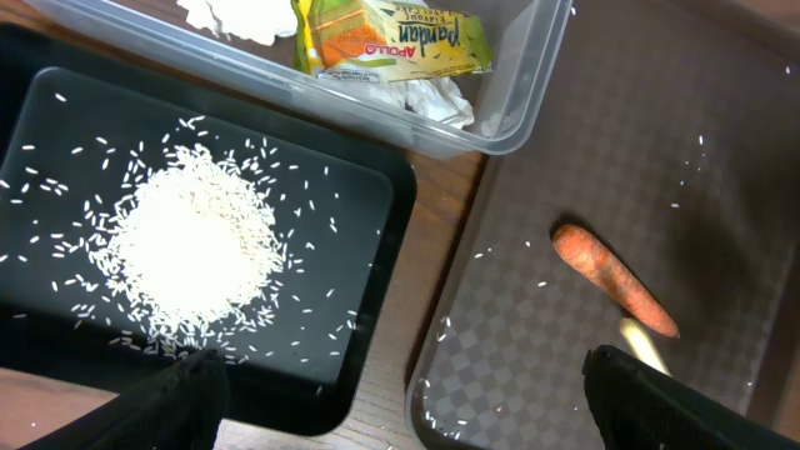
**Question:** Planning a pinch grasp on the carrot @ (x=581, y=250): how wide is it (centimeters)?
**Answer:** approx. 2.5 centimeters

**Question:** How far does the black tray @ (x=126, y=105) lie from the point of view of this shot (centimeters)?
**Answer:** approx. 27.0 centimeters

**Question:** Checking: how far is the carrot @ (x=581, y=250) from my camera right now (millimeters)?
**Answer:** approx. 302 millimeters

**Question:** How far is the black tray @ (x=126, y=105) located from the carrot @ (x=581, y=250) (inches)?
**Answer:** approx. 13.2 inches

